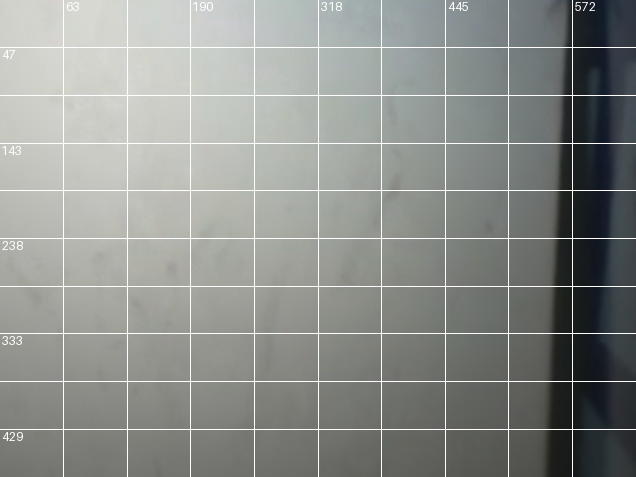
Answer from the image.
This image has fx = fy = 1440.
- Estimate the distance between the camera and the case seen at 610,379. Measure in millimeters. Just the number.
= 143
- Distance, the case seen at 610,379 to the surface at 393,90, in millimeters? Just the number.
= 36
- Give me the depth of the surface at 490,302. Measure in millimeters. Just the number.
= 147
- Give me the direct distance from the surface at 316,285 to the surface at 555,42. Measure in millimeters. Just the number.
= 34
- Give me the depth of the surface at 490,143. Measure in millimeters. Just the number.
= 145
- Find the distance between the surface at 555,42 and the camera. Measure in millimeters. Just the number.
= 144
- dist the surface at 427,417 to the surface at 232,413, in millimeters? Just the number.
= 20
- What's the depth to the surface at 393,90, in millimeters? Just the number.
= 145
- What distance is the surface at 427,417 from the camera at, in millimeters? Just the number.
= 148
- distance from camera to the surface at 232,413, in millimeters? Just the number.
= 149
